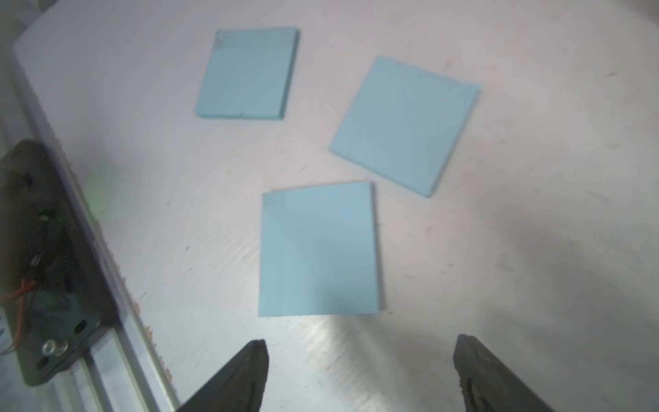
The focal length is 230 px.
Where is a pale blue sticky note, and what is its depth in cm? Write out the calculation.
Location: (319, 265)
Endpoints: (261, 250), (375, 247)
Apparent size = √((375 - 261)² + (250 - 247)²) = 114 px
Actual size ≈ 7.7 cm
Depth = focal length × actual size / apparent size = 230 × 7.7 / 114 = 15.5 cm
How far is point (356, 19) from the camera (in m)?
0.19
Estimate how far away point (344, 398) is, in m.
0.13
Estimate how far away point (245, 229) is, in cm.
16.7
